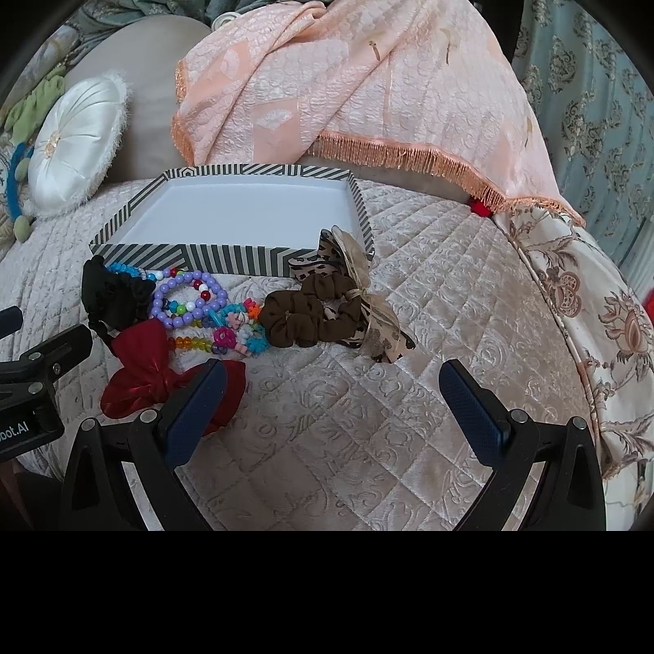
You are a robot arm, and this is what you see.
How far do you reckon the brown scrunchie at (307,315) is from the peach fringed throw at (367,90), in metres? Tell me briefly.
0.420 meters or so.
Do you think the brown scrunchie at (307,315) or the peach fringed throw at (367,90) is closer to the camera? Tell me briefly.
The brown scrunchie.
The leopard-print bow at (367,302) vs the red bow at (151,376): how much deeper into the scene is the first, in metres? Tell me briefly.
0.061 meters behind.
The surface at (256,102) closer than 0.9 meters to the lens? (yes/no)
yes
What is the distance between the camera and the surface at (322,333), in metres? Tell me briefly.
Estimated at 0.180 meters.
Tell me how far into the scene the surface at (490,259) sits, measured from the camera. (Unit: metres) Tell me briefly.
Around 0.325 meters.
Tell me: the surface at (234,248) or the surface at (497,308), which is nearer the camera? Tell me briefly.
the surface at (234,248)
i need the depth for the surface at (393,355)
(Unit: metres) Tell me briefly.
I'd say 0.170 meters.
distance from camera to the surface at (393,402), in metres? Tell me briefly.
0.163 meters from the camera.
